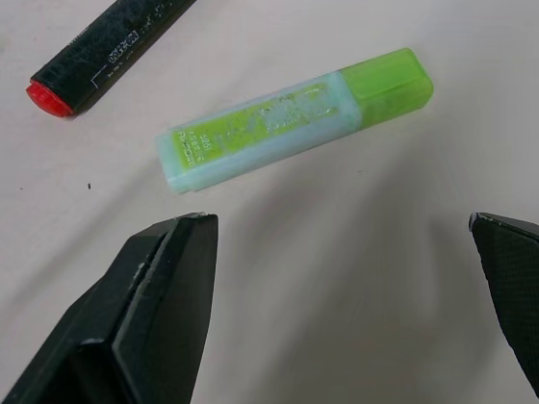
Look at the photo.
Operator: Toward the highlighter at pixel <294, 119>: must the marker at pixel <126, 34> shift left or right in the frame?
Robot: right
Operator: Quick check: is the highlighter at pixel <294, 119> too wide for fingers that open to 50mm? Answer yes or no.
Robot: no
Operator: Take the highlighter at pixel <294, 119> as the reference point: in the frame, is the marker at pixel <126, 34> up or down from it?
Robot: up
